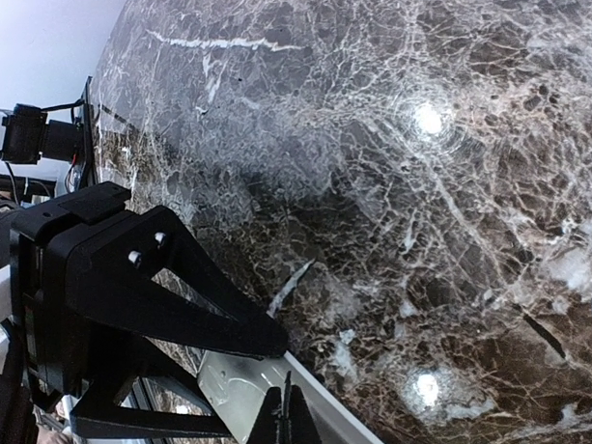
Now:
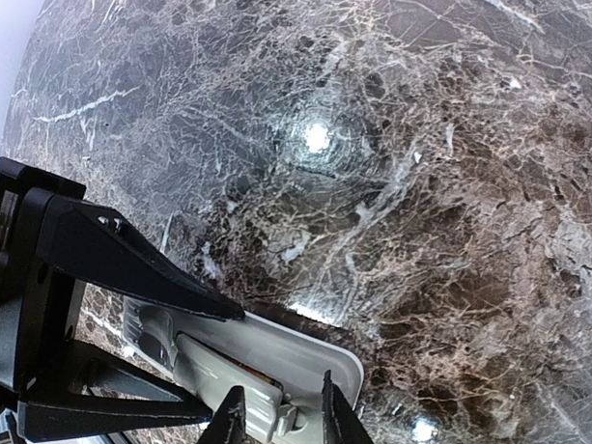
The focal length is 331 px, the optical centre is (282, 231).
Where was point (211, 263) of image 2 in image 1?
[347, 356]
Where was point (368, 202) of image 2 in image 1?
[581, 407]
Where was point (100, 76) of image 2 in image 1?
[243, 10]
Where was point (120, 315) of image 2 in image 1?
hidden
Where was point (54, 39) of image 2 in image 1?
out of view
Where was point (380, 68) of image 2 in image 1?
out of view
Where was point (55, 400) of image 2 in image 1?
on the gripper
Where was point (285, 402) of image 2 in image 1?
out of view
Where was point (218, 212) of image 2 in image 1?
[384, 305]
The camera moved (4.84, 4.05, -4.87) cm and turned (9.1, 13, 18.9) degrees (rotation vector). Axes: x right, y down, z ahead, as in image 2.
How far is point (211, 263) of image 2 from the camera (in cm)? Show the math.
Same point in image 1: (347, 356)
Lens distortion: too large to triangulate
Estimated depth ≈ 15.5 cm
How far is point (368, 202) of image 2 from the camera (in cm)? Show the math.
Same point in image 1: (581, 407)
Lens distortion: too large to triangulate
Estimated depth ≈ 11.5 cm
